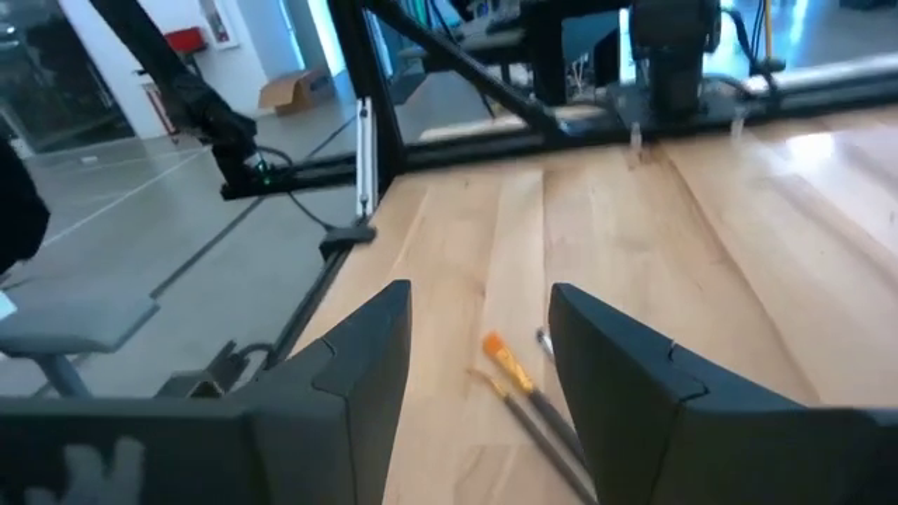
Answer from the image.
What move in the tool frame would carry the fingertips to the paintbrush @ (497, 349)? right: 0.023 m, then down: 0.110 m, then forward: 0.165 m
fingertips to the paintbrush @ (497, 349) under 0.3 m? yes
